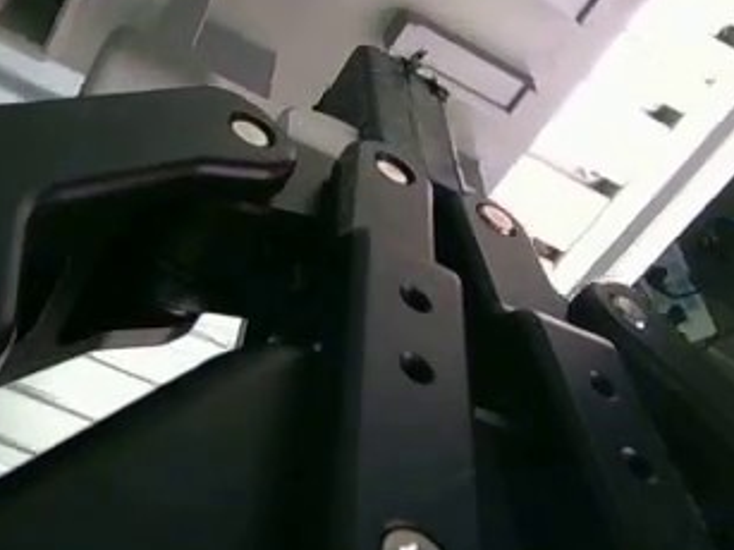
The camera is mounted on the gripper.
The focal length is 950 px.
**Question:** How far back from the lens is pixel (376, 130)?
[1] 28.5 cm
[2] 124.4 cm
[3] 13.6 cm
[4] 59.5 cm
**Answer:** [3] 13.6 cm

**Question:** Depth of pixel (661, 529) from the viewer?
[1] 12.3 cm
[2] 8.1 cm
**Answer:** [2] 8.1 cm

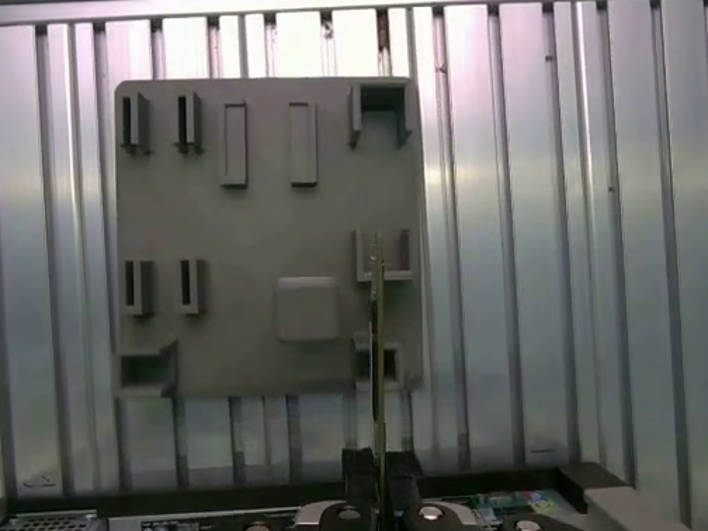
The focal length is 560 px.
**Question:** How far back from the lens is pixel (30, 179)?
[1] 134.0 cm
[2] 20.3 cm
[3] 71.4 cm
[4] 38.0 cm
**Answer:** [4] 38.0 cm

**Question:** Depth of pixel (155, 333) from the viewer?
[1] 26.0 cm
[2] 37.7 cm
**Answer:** [2] 37.7 cm

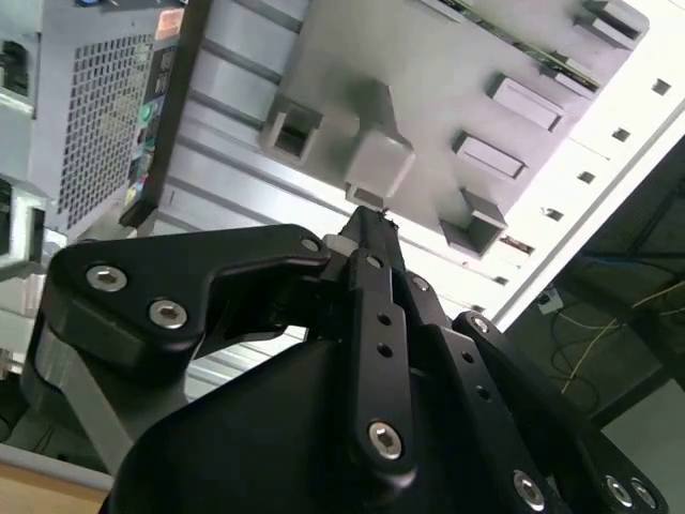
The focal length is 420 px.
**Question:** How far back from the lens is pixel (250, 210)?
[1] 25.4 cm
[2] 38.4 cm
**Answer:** [2] 38.4 cm

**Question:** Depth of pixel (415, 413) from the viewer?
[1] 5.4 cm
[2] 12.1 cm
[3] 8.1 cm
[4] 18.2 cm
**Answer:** [3] 8.1 cm

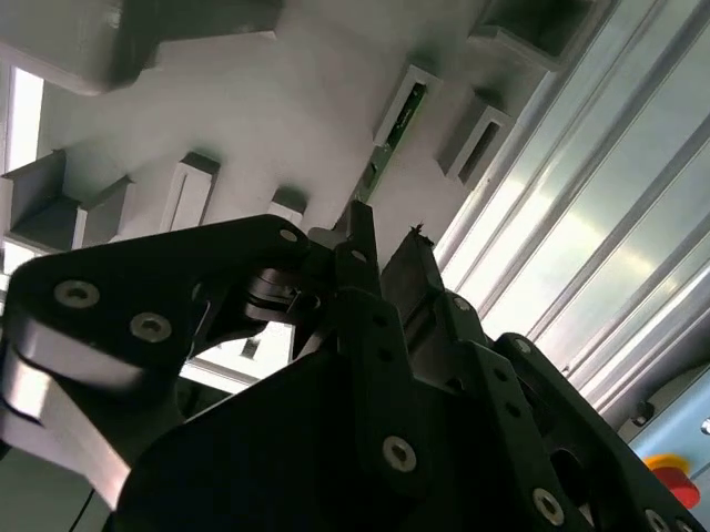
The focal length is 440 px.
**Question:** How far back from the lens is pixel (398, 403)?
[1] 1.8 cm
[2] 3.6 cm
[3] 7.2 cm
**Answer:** [3] 7.2 cm

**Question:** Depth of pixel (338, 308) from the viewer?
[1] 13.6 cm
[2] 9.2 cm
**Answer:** [2] 9.2 cm

